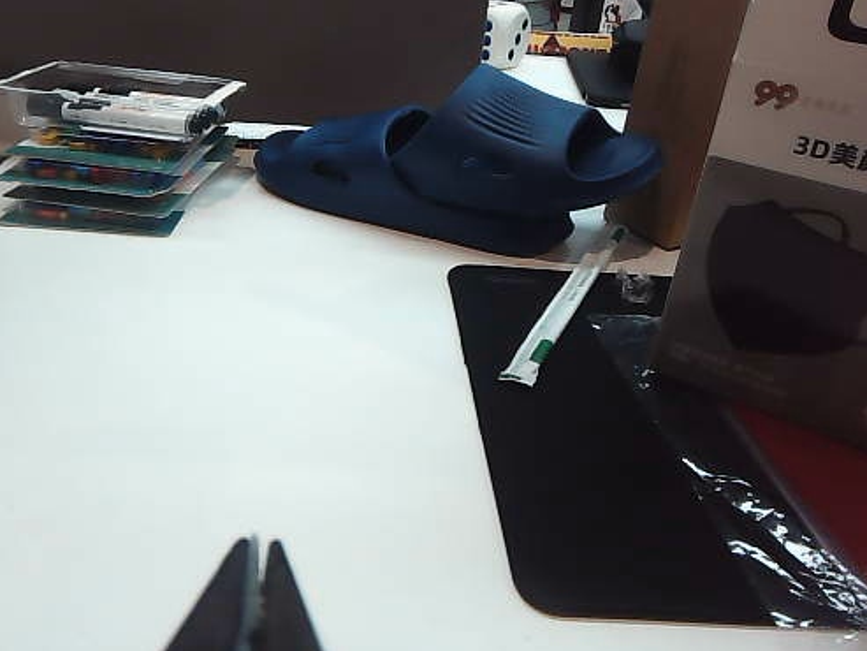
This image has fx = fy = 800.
Relative to the camera, the mask box located at (774,317) sits at a depth of 38.5 cm.
To center on the mask box located at (774,317), the arm must translate right.
